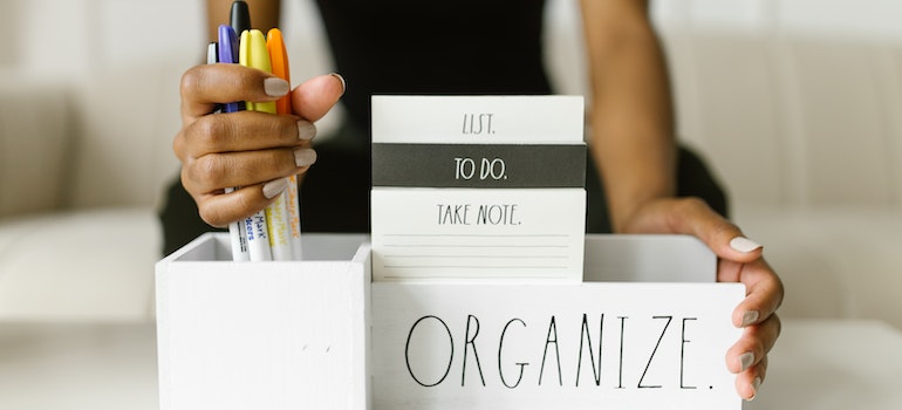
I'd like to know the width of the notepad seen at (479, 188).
0.102 m
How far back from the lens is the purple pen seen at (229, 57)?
0.585 m
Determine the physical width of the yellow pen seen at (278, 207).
0.014 m
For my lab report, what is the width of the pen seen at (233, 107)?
0.009 m
